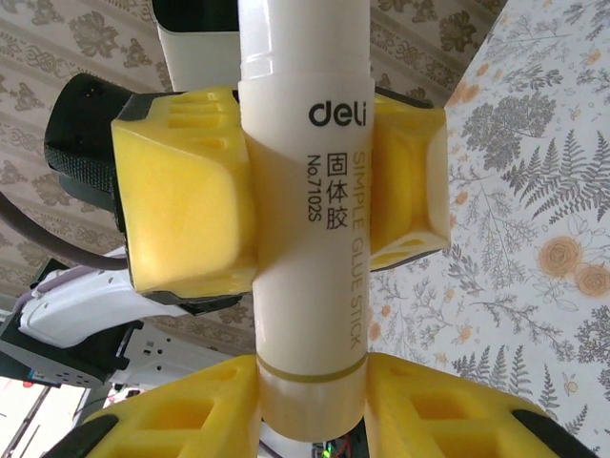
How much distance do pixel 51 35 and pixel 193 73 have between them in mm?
626

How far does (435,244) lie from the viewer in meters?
0.076

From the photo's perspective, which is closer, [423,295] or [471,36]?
[423,295]

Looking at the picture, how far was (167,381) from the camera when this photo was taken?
0.435 m

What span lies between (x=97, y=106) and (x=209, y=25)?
10.2cm

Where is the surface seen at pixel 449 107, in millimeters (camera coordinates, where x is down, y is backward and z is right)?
(-204, -623, 238)

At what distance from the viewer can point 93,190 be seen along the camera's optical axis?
19.6 centimetres

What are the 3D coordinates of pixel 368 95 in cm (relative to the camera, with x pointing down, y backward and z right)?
(-2.3, -6.3, 1.0)

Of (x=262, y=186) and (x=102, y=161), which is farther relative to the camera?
(x=102, y=161)

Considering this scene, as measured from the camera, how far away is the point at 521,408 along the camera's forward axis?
0.063 m

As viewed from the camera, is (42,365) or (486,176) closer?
(42,365)

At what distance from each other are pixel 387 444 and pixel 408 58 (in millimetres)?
717

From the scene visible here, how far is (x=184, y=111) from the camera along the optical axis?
0.266 ft

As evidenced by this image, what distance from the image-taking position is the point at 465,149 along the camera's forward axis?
0.543 meters

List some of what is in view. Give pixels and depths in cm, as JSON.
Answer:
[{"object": "glue stick", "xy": [305, 191], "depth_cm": 6.2}]

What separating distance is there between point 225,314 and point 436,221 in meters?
0.824

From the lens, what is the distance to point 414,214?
62mm

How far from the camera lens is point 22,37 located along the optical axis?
0.573 meters
